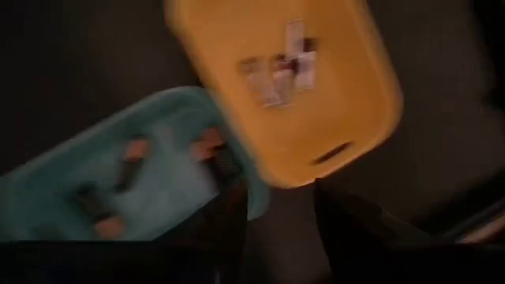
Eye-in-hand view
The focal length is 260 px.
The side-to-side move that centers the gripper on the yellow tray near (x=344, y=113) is 0.066 m to the right.
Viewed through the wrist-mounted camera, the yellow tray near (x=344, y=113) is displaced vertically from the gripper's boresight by 0.002 m up.
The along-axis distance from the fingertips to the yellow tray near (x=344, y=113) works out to 0.119 m.
